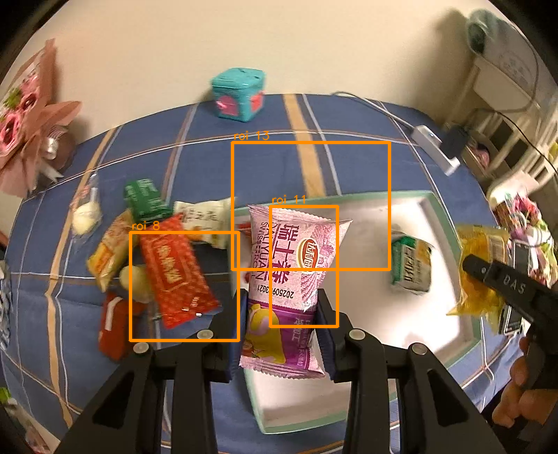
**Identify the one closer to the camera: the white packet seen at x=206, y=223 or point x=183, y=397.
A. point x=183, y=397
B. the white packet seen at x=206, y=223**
A

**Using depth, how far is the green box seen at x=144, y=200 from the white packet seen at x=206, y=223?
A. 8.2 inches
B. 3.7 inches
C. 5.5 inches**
B

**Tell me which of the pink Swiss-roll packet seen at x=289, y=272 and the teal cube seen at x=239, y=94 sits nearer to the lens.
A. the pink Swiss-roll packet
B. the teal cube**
A

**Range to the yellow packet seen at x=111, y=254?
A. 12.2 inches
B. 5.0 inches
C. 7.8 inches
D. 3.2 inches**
C

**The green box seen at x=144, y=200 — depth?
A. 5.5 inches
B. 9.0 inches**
B

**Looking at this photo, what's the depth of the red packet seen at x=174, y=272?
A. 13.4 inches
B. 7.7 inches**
B

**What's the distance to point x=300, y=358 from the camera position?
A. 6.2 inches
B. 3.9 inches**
B

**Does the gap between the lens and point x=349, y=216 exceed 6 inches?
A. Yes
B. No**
A

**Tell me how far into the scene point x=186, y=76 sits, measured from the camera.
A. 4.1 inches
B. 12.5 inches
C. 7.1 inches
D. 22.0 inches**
B

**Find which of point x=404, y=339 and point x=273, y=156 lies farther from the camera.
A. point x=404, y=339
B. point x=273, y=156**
B

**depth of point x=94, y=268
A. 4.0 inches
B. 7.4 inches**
B

